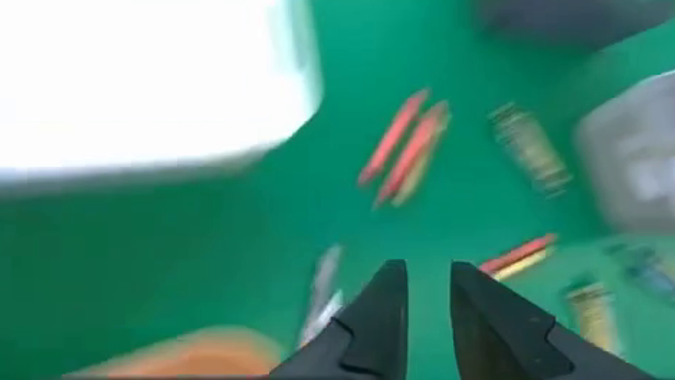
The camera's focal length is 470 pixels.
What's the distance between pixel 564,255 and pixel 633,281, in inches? 3.7 in.
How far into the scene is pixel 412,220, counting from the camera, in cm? 36.4 cm.
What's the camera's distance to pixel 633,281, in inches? 16.9 in.
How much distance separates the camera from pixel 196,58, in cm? 27.3 cm.
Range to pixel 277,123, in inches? 10.6 in.
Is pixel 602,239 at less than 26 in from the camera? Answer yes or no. Yes.
